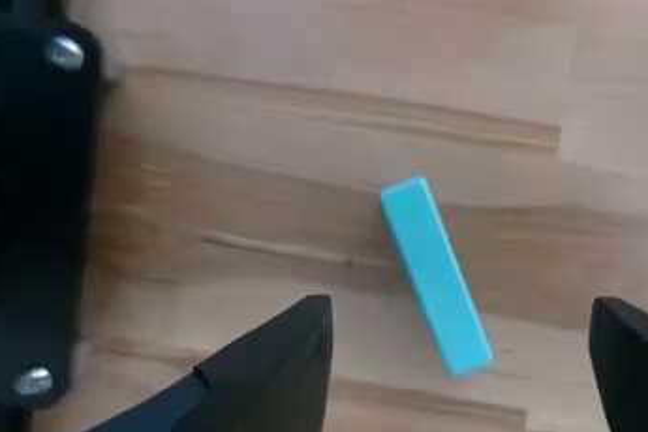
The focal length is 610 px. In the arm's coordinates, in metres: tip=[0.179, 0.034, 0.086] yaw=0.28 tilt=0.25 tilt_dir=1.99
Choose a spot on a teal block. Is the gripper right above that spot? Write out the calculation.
Teal block: at (436, 277)
Spot straight below the gripper: (459, 260)
Gap right in the image ≈ -0.007 m
Gap up in the image ≈ -0.005 m
Image right, in the arm's axes = (cos(yaw), sin(yaw)) = (cos(0.28), sin(0.28)) = (0.961, 0.276)
Image up, in the arm's axes = (-sin(yaw), cos(yaw)) = (-0.276, 0.961)
Move = gap right * image right + gap up * image up = -0.007 * (0.961, 0.276) + (-0.005) * (-0.276, 0.961) = (-0.005, -0.007) m
Target = tip + move = (0.179, 0.034) + (-0.005, -0.007) = (0.174, 0.027) m
Length of the move = sqrt((-0.005)^2 + (-0.007)^2) = 0.009 m
Lined up (within 0.02 m)? 0.009 < 0.02, so yes
